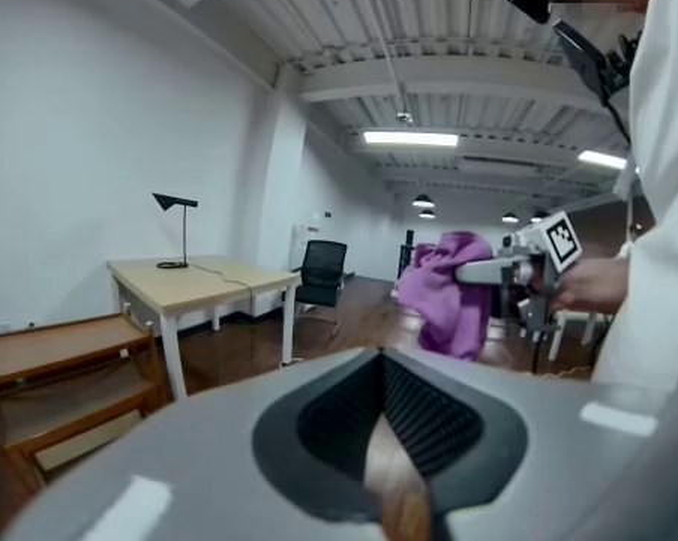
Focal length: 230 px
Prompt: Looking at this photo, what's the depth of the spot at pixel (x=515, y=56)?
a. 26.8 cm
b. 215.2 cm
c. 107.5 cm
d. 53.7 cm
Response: c

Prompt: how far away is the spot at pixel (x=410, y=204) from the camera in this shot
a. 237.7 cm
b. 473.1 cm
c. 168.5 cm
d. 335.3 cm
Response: b

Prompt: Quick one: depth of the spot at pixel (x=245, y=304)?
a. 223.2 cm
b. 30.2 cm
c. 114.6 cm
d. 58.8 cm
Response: a

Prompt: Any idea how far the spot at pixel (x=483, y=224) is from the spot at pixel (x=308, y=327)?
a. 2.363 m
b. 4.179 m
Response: b

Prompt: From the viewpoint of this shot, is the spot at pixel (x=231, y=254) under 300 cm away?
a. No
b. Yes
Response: b

